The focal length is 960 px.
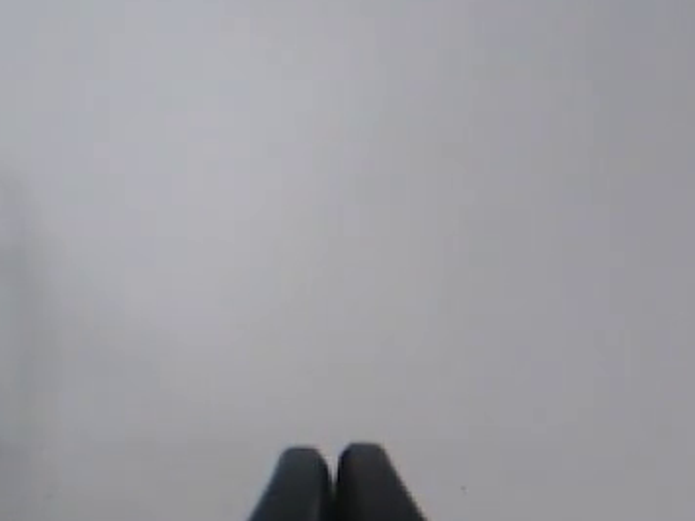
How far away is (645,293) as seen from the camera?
659mm

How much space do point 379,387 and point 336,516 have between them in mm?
596

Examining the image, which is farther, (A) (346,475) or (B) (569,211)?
(B) (569,211)

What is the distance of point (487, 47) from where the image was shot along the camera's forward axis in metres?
0.641

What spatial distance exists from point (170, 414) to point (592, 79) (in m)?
0.380

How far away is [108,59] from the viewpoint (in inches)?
26.19

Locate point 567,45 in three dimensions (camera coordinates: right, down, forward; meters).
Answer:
(0.145, -0.141, 0.636)

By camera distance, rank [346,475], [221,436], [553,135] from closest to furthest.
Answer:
[346,475]
[553,135]
[221,436]

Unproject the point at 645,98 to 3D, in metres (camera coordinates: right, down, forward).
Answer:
(0.196, -0.107, 0.637)

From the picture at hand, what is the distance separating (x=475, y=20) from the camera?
2.094 feet

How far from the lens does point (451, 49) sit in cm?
64.3

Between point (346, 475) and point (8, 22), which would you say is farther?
point (8, 22)

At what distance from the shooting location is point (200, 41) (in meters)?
0.657

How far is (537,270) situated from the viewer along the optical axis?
66.3cm

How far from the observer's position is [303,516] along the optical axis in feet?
0.313

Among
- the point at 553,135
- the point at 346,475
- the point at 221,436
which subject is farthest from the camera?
the point at 221,436

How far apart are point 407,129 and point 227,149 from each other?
125 millimetres

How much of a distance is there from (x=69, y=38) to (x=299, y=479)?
617mm

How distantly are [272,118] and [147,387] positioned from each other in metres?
0.218

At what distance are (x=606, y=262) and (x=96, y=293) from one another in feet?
1.183

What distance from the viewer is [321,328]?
0.685 metres

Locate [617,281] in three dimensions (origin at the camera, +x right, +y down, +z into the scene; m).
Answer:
(0.184, 0.015, 0.659)

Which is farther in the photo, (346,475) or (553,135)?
(553,135)
